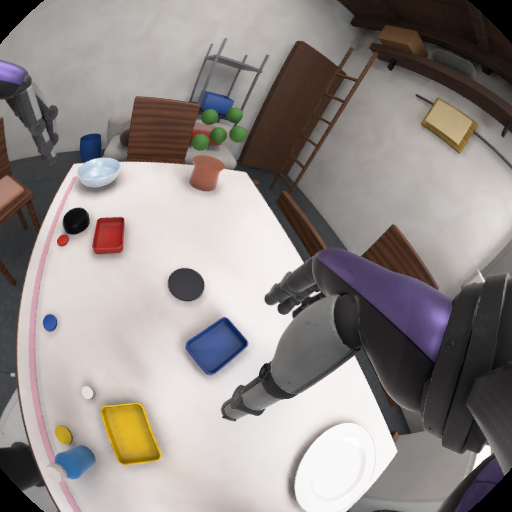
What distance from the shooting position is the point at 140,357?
11.60 inches

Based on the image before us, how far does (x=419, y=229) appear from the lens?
5.277 ft

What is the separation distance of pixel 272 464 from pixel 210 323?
33.6 cm

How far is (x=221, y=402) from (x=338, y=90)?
3.572m

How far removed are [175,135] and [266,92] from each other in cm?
181.3

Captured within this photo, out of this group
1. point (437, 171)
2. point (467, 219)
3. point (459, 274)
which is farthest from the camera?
point (437, 171)

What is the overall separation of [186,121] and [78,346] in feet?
4.626

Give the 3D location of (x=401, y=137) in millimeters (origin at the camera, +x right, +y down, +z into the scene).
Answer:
(1668, -1359, 1582)

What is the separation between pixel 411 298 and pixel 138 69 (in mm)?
2782

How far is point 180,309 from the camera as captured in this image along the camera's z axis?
0.394 m

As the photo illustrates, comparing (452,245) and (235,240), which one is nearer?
(235,240)

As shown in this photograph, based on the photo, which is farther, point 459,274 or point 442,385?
point 459,274

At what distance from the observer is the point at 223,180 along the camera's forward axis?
0.804m

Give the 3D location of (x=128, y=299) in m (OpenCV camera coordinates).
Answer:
(-0.266, 0.091, 0.353)

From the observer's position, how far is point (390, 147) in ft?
5.692

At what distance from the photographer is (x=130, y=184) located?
0.567m

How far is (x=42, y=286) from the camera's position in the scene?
257 mm

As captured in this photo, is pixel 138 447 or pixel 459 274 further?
pixel 459 274

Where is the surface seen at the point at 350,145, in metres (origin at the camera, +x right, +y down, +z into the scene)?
(1.268, -1.483, 2.198)

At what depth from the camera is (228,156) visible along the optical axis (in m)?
1.667

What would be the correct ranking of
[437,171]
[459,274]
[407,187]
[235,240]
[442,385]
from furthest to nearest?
[407,187] → [437,171] → [459,274] → [235,240] → [442,385]

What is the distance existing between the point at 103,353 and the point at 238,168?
2.828 meters

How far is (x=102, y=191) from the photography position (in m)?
0.495
